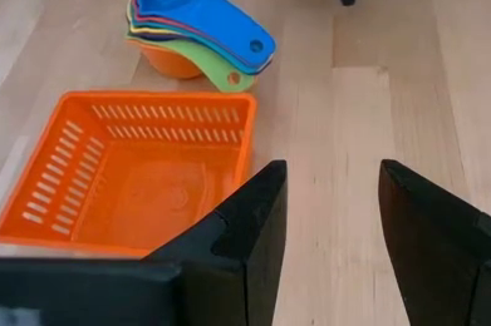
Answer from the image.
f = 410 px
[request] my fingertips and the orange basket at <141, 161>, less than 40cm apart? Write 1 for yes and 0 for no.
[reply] 1
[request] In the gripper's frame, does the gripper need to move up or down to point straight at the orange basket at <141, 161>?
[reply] down
